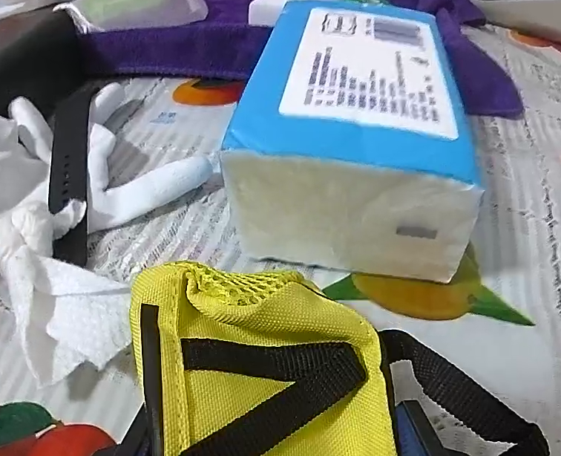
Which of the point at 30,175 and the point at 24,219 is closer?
the point at 24,219

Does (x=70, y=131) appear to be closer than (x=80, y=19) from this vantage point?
Yes

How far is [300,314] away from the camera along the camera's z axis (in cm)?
11.8

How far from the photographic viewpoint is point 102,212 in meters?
0.20

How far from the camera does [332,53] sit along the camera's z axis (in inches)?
7.46

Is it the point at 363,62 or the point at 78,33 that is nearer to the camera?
the point at 363,62

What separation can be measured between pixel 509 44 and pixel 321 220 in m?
0.34

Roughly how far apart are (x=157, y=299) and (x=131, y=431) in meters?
0.04

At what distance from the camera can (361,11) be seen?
0.752ft

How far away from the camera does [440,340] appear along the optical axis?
0.513 feet

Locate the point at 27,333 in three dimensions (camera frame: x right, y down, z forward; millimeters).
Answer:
(-93, 36, 146)

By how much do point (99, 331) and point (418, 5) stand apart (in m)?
0.35

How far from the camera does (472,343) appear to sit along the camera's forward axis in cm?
15.5

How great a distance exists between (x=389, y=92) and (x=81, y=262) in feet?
0.46

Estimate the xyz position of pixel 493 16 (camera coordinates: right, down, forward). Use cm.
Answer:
(21.5, -22.5, 40.0)

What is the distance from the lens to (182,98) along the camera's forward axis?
27.8 cm

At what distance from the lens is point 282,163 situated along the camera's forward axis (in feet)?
0.48

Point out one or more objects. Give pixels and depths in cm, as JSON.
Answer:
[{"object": "blue tissue pack", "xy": [363, 106], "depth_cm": 16.0}, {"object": "yellow fabric pouch", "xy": [274, 455], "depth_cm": 9.5}]
